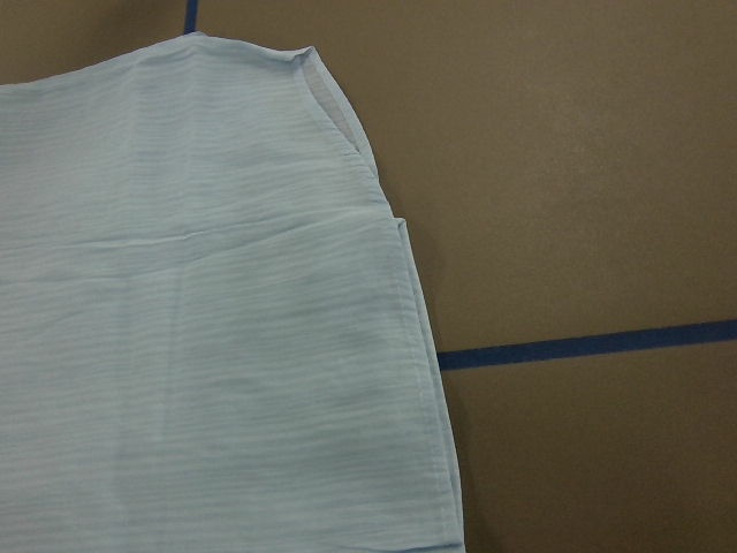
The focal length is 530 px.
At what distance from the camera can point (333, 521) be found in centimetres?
26.1

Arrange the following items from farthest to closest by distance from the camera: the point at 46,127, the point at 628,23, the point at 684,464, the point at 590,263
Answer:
the point at 46,127, the point at 628,23, the point at 590,263, the point at 684,464

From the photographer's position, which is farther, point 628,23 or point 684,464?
point 628,23

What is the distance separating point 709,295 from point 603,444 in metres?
0.093

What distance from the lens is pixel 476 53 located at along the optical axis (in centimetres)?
35.1

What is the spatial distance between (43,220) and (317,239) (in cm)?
21.0

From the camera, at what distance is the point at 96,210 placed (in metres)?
0.371

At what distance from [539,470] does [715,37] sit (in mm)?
276

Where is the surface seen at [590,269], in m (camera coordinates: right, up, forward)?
(0.117, 0.003, 0.283)

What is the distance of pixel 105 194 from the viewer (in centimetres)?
37.5

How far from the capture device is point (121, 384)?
0.314 m

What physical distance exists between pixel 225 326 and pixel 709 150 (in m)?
0.291

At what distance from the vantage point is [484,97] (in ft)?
1.105

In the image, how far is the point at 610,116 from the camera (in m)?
0.313

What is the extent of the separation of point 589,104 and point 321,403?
9.25 inches

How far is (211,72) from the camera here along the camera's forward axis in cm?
39.7

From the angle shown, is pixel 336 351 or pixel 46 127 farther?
pixel 46 127

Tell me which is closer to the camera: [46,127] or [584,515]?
[584,515]

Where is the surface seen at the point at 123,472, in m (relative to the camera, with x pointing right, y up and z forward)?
(-0.136, -0.109, 0.293)

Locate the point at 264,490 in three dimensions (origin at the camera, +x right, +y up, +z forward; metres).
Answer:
(-0.054, -0.111, 0.274)

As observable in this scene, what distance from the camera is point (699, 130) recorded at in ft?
0.981

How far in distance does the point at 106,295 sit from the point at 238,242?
92 millimetres

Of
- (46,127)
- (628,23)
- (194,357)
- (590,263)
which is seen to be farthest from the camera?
(46,127)
